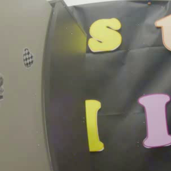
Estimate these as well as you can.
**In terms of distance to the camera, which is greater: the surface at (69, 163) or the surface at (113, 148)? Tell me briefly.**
The surface at (113, 148) is deeper.

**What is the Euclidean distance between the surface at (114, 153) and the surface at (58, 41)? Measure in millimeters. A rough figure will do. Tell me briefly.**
That's roughly 708 millimeters.

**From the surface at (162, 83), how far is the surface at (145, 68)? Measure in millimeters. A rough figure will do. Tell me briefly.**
Approximately 129 millimeters.

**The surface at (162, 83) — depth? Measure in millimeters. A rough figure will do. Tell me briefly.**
Around 869 millimeters.

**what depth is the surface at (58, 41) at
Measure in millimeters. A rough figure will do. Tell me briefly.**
The surface at (58, 41) sits about 531 millimeters away.

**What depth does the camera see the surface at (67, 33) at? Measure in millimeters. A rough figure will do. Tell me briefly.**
Approximately 592 millimeters.

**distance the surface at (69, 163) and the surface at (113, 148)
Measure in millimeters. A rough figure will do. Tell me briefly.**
~445 millimeters

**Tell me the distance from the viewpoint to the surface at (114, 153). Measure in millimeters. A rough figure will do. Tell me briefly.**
About 899 millimeters from the camera.

